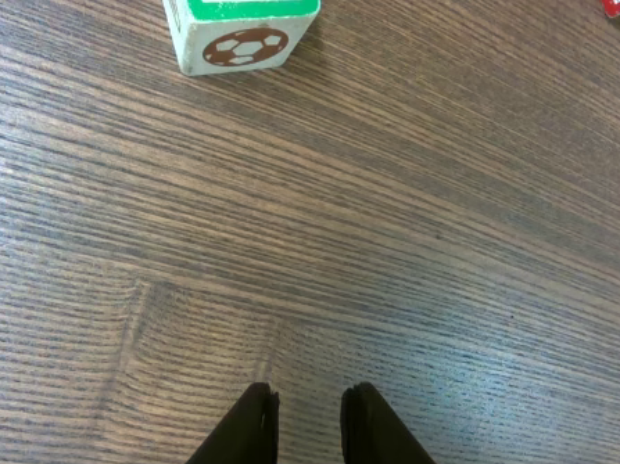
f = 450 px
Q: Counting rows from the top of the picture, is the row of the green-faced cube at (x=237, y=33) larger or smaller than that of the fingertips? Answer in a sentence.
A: The row number is smaller for the green-faced cube at (x=237, y=33).
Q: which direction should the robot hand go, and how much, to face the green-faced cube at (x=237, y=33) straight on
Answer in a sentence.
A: Go 17mm to the left and 71mm up.
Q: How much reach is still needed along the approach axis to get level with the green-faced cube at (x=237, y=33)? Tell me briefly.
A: 44mm or so.
